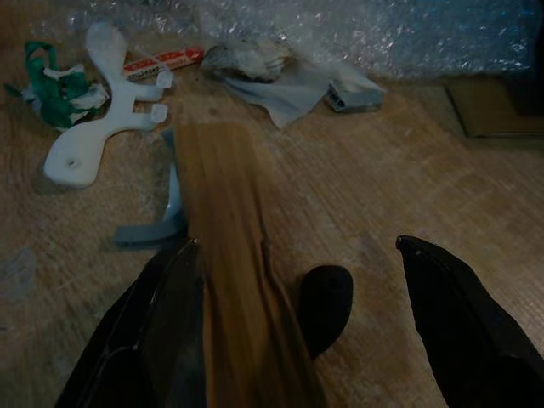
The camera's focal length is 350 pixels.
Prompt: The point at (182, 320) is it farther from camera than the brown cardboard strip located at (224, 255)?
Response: no

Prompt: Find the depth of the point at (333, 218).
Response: 16.2 centimetres

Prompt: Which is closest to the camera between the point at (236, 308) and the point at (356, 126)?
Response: the point at (236, 308)

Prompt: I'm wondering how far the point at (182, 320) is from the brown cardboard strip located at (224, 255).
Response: 4.8 centimetres

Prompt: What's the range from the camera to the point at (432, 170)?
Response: 18.5 centimetres

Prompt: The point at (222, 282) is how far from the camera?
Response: 12.7 centimetres

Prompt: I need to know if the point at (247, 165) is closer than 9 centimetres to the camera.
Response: no

